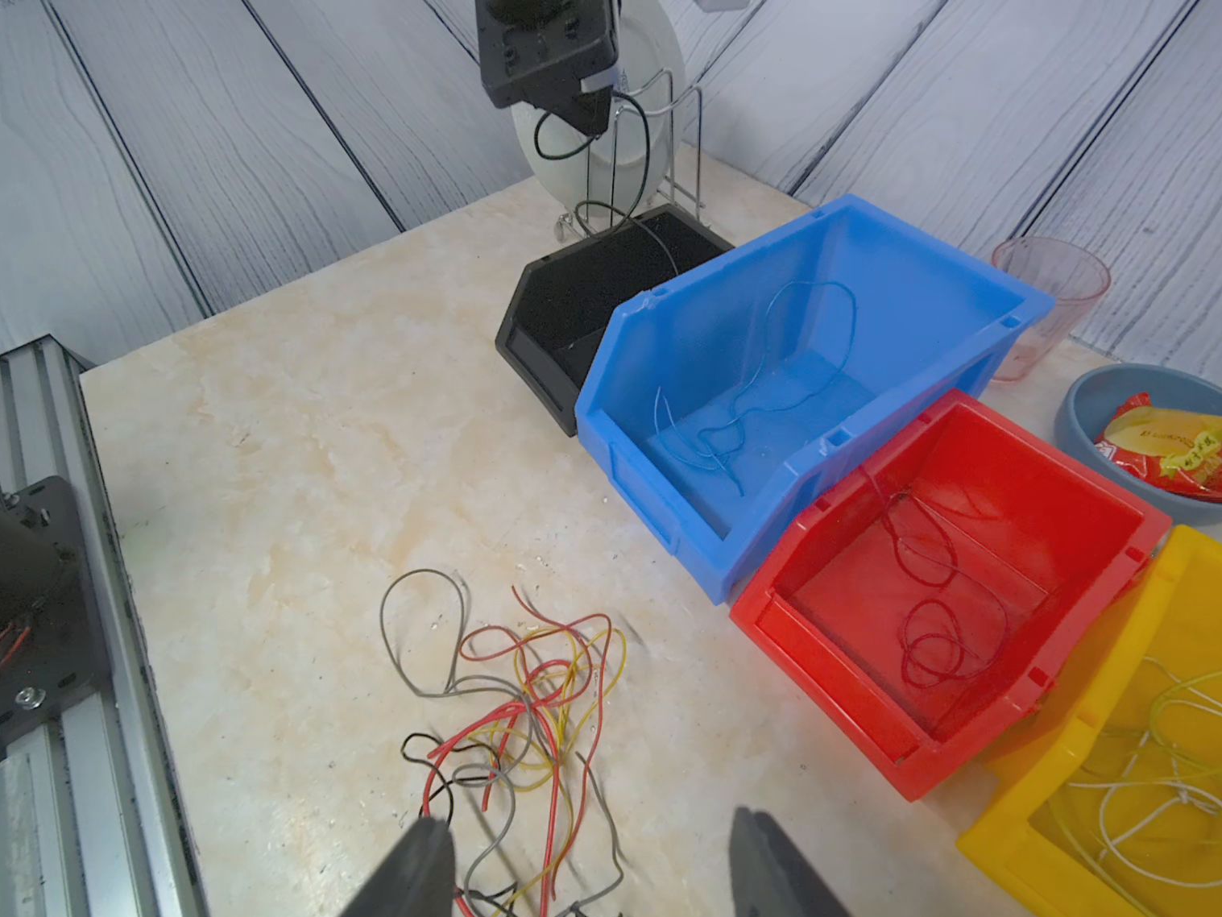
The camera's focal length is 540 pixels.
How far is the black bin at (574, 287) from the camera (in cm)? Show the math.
Real size ≈ 18.3 cm
Edge pixels: (525, 381), (671, 206)
Size in pixels = √((671 − 525)² + (381 − 206)²) = 228 px
Depth = focal length × real size / size in pixels = 540 × 18.3 / 228 = 43.3 cm
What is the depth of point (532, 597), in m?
0.35
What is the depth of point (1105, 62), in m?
0.38
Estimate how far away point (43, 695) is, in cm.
32.3
